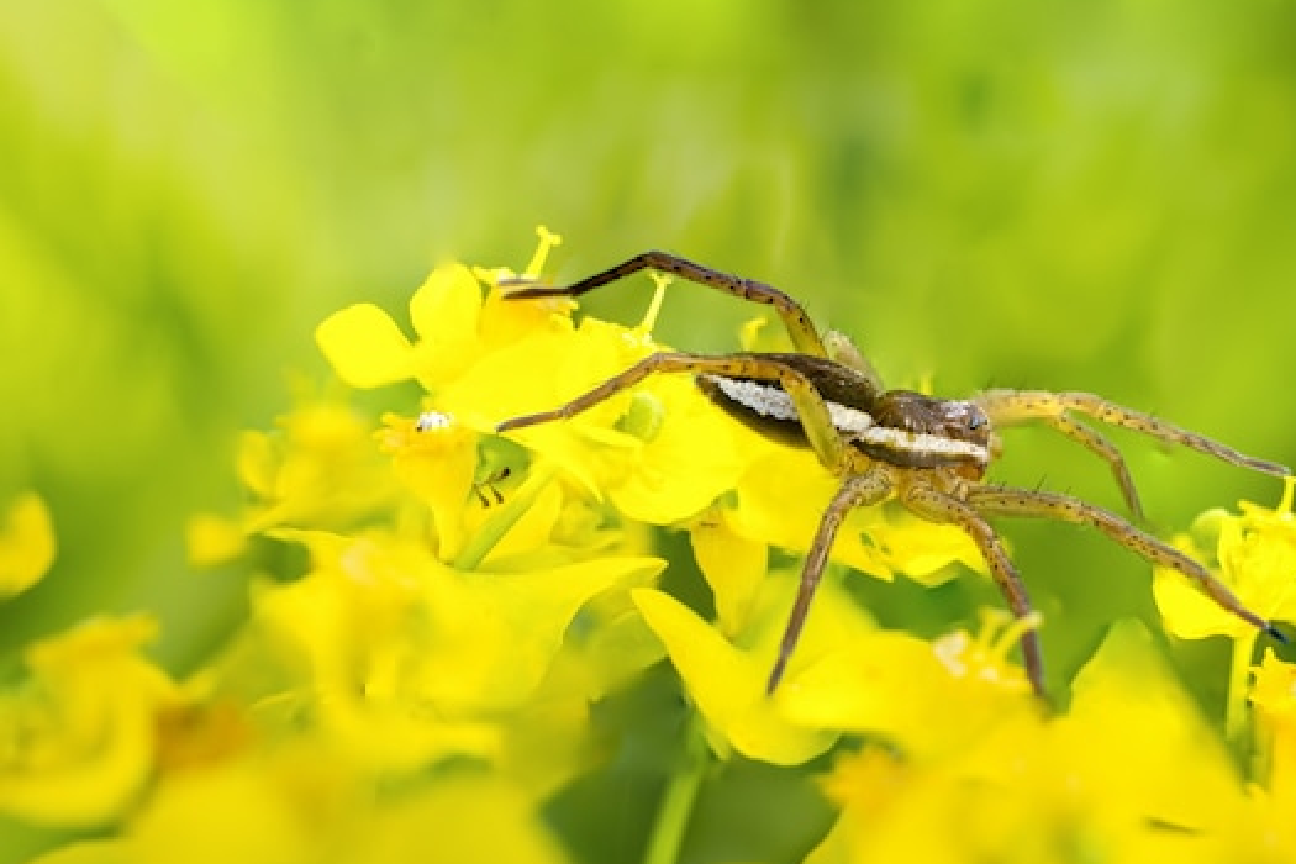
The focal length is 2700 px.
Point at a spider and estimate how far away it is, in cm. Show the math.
Pixel: (904, 445)
Opposite edges: (504, 297), (1282, 638)
Apparent size = sqrt((1282 - 504)^2 + (638 - 297)^2) = 849 px
Physical size ≈ 3.2 cm
Depth = focal length * physical size / apparent size = 2700 * 3.2 / 849 = 10.2 cm
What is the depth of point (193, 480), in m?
0.092
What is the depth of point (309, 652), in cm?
7.6
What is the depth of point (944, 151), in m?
0.116
